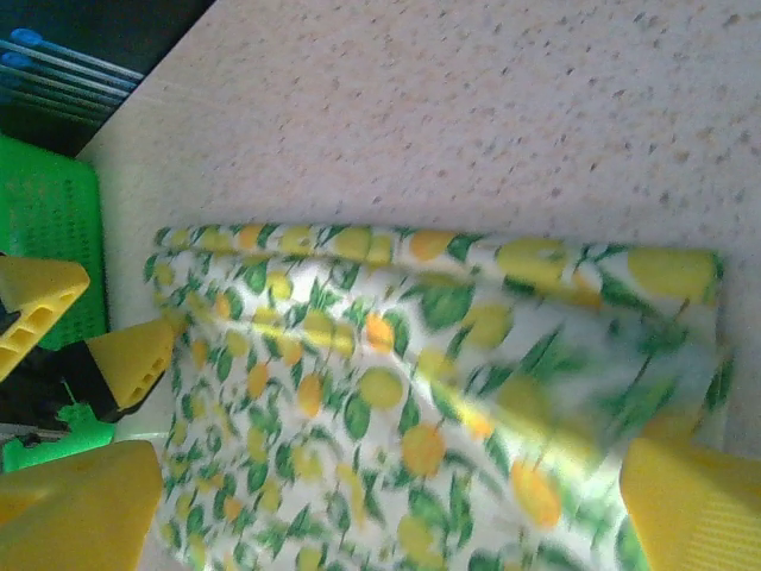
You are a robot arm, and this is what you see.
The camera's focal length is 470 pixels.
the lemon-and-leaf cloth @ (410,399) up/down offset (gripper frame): Down 0.064 meters.
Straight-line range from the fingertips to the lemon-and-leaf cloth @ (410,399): 0.117 meters.
